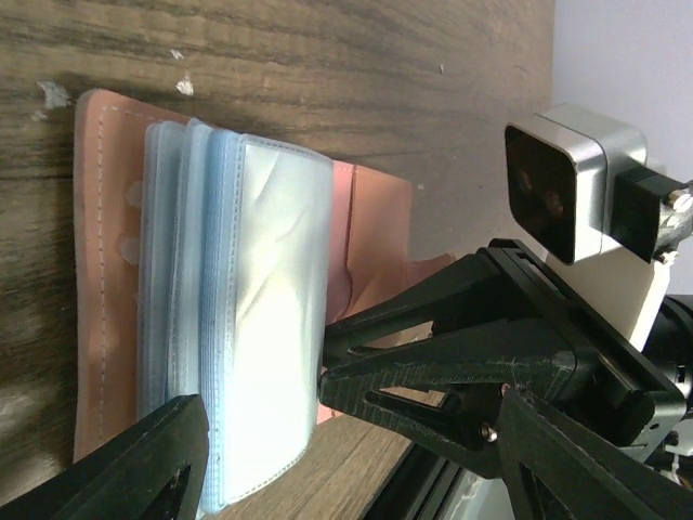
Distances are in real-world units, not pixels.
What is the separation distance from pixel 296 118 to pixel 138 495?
121 millimetres

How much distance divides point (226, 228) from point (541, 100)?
1.893 feet

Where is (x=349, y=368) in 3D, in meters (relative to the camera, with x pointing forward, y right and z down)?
(0.143, -0.001, 0.035)

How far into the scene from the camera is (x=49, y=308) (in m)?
0.09

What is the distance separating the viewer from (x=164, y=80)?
0.350 feet

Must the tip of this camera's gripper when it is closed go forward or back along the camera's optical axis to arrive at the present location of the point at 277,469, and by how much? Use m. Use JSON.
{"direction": "forward", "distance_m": 0.026}

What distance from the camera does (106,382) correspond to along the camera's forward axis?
0.318 ft

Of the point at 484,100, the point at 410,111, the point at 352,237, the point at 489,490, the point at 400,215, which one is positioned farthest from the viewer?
the point at 489,490

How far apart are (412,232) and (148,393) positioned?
17.4cm

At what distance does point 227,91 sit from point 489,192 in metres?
0.29

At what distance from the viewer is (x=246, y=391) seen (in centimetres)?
10.6

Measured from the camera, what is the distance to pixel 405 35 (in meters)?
0.22

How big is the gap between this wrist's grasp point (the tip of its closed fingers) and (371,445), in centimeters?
14.1

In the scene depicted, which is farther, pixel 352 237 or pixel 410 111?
pixel 410 111

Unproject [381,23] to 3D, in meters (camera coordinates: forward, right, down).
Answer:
(0.195, 0.014, -0.111)

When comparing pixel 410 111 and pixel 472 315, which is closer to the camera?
pixel 472 315

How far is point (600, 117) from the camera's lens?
129 millimetres

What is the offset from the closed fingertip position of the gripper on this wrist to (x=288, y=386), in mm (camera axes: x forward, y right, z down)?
(24, -18, 0)

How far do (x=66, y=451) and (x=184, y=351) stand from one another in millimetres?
35

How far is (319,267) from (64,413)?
71 millimetres

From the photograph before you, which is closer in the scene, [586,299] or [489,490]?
[586,299]

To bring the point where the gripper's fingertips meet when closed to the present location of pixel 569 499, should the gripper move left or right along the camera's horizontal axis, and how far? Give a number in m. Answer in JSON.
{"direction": "right", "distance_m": 0.037}

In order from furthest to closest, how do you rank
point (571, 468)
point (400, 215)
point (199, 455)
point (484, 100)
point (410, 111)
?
1. point (484, 100)
2. point (410, 111)
3. point (400, 215)
4. point (199, 455)
5. point (571, 468)

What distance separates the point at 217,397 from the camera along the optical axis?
99 mm

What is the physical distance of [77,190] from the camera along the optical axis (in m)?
0.09

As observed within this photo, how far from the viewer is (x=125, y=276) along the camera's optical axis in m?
0.10

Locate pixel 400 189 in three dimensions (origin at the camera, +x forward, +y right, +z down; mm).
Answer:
(196, 23, -34)
